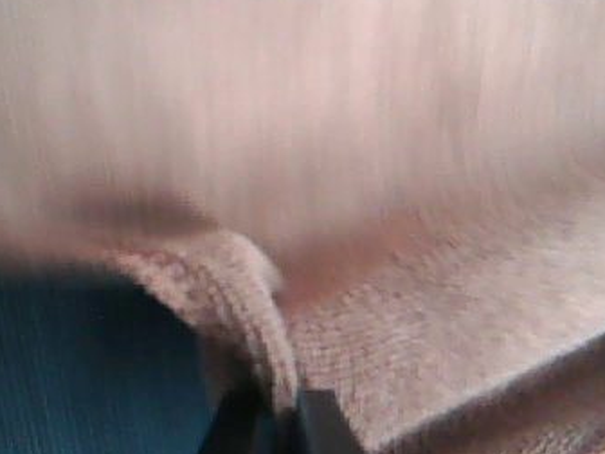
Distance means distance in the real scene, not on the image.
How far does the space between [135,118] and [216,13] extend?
2.5cm

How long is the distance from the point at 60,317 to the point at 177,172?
33mm

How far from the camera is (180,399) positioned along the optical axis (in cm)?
16.2

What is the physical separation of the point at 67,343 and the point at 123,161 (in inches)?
1.28

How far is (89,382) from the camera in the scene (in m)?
0.153

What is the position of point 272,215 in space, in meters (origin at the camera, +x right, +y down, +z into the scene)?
(-0.006, -0.002, 0.173)

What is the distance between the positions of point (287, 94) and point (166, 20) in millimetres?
28

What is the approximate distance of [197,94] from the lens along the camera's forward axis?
161 millimetres

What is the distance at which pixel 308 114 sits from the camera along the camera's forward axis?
17.5 centimetres

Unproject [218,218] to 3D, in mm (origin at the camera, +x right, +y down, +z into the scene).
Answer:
(-16, -2, 165)

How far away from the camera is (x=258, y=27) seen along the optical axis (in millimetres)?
166

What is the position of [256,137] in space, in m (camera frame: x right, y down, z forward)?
(-0.009, -0.017, 0.169)

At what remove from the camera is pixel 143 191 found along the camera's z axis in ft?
0.512

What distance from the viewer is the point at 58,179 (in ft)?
0.482

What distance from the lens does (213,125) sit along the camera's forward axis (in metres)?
0.163

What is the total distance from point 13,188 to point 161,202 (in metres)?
0.027

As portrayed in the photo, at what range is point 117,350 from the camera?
0.155 m

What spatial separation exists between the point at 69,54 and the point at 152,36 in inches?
0.62
